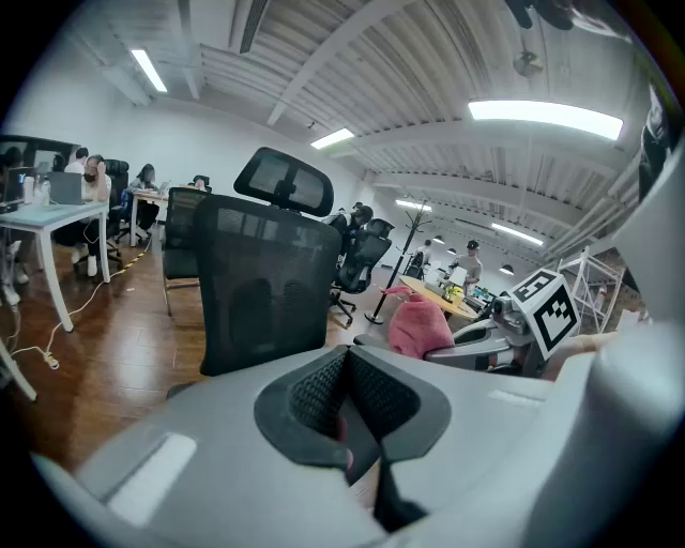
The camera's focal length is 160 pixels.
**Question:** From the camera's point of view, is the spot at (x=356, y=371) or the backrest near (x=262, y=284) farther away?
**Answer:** backrest near (x=262, y=284)

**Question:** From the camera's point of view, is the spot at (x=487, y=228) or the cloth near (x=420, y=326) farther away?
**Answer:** spot at (x=487, y=228)

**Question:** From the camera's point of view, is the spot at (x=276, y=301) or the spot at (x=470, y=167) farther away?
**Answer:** spot at (x=470, y=167)

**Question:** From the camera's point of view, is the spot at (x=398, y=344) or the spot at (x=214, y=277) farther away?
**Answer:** spot at (x=214, y=277)

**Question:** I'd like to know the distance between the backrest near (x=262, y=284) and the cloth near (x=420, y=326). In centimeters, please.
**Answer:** 44.0

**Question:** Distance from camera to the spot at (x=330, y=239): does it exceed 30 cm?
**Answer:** Yes.

